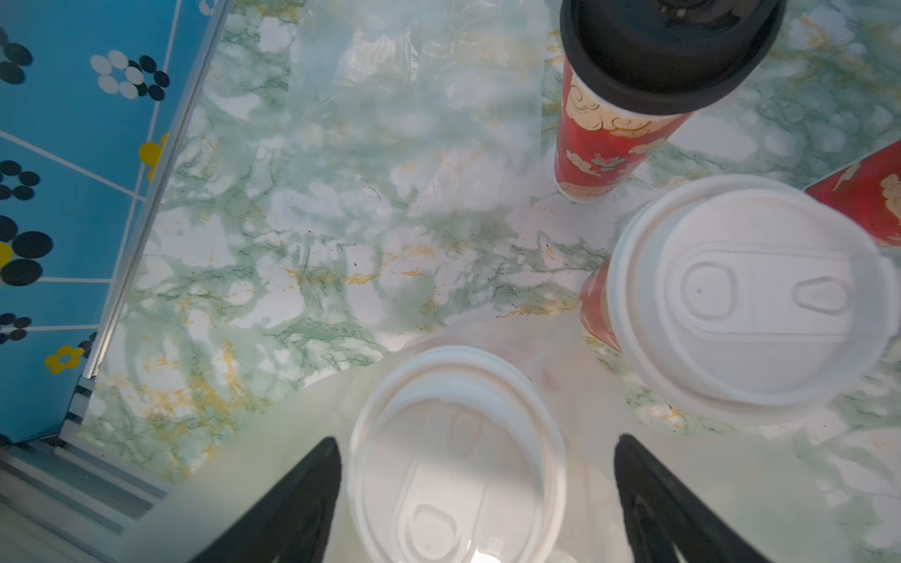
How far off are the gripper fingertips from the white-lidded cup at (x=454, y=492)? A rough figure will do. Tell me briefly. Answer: 0.03 m in a straight line.
